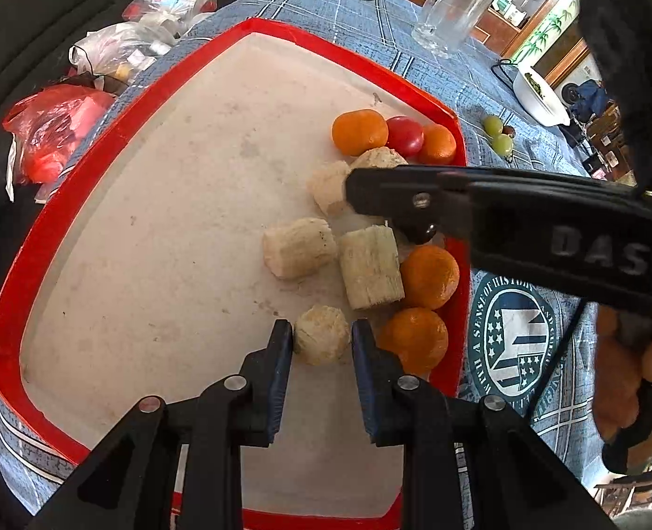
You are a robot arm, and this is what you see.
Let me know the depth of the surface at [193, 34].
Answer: About 7.4 in
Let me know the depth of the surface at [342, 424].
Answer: About 4.9 in
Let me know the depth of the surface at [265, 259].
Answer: About 5.3 in
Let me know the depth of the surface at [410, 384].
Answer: About 3.1 in
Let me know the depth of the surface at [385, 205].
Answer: About 3.9 in
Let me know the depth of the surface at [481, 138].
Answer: About 9.6 in
